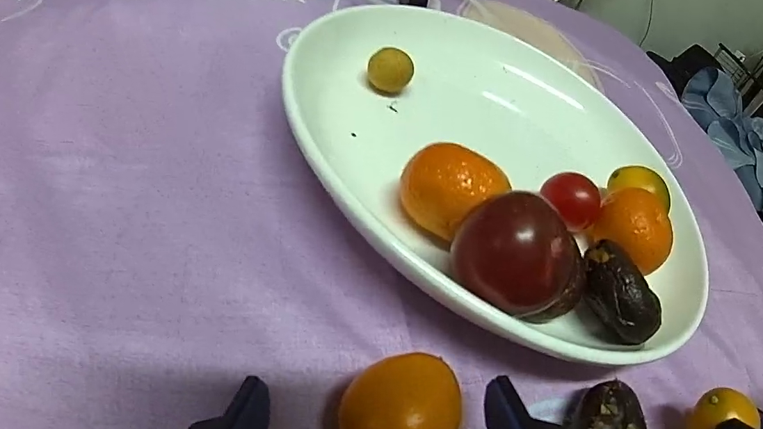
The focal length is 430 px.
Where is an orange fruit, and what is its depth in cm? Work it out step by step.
Location: (448, 177)
Edges: (409, 217), (482, 155)
Apparent size = √((482 - 409)² + (217 - 155)²) = 96 px
Physical size ≈ 3.6 cm
Depth = focal length · physical size / apparent size = 430 · 3.6 / 96 = 16.1 cm
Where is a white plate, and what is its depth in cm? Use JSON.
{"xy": [483, 90], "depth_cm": 26.5}
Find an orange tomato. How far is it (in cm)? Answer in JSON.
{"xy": [633, 218], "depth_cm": 17.6}
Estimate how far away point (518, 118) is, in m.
0.261
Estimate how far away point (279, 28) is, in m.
0.239
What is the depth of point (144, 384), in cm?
11.4
